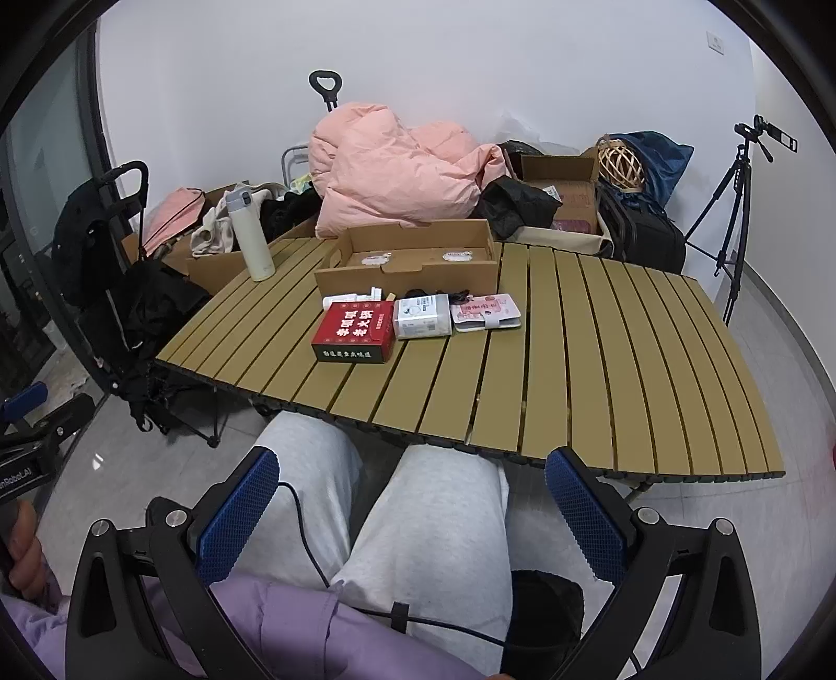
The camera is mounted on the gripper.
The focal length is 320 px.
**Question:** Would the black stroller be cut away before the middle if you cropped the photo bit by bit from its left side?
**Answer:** Yes

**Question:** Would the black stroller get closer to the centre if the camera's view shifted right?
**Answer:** No

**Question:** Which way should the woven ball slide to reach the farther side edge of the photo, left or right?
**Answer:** Left

